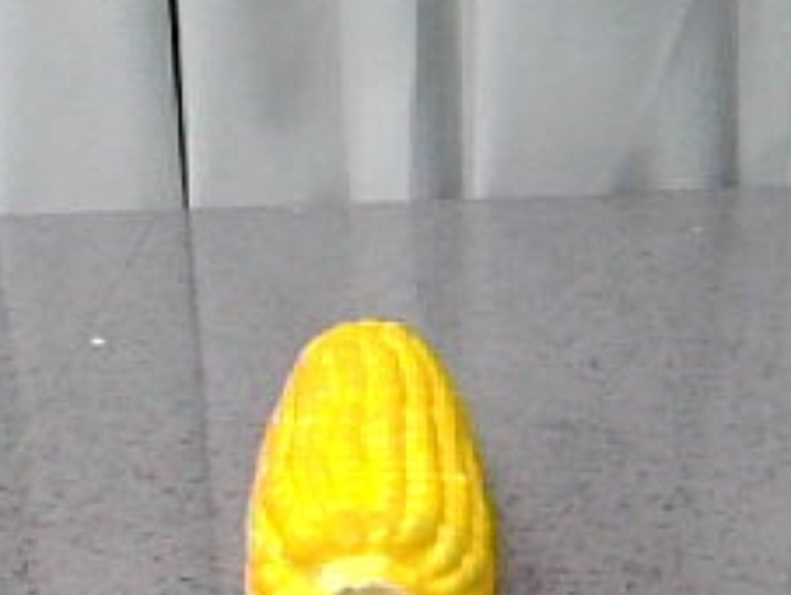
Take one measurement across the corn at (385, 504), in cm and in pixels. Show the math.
True span ≈ 5.1 cm
Edges: (250, 504), (495, 504)
Apparent span = 495 − 250 = 245 px
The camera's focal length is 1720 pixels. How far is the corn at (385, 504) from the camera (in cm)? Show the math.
Depth = focal length × true span / apparent span = 1720 × 5.1 / 245 = 35.8 cm
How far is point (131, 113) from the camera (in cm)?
77.2
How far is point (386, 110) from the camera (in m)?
0.765
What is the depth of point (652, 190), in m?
0.764
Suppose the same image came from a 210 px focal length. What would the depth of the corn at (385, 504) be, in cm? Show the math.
Depth = focal length × true span / apparent span = 210 × 5.1 / 245 = 4.4 cm
